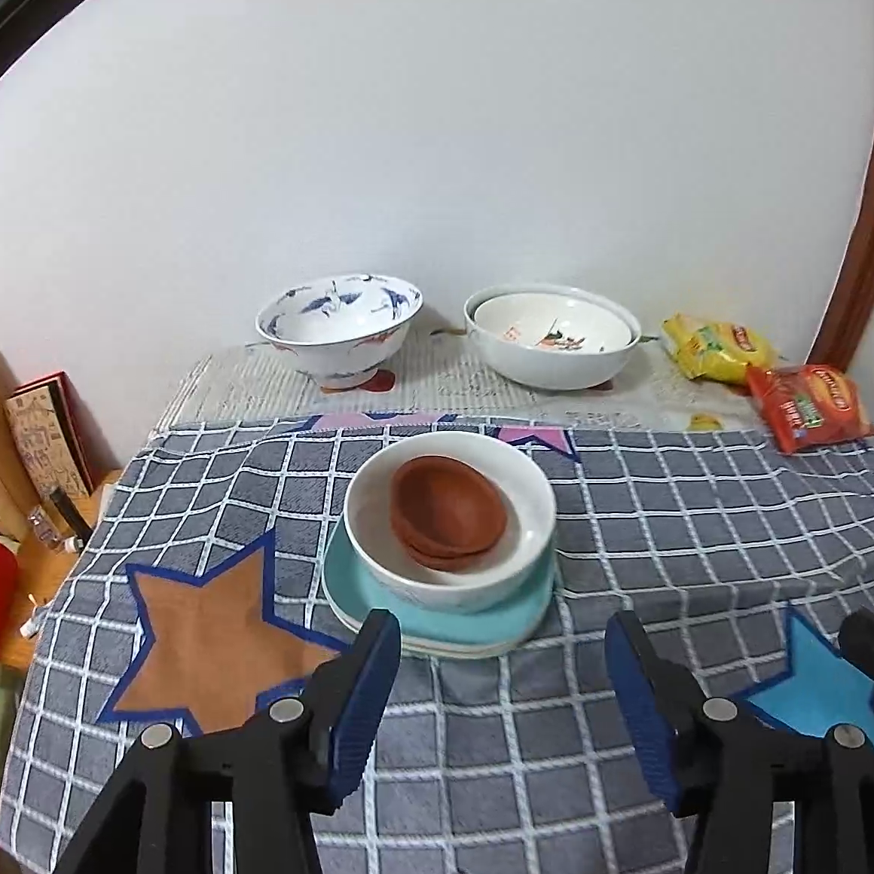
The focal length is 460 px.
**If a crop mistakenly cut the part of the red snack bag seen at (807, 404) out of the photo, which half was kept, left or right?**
left

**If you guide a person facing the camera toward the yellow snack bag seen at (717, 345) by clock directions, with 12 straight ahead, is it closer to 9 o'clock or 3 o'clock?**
9 o'clock

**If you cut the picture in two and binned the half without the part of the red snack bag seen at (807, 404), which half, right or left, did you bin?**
left

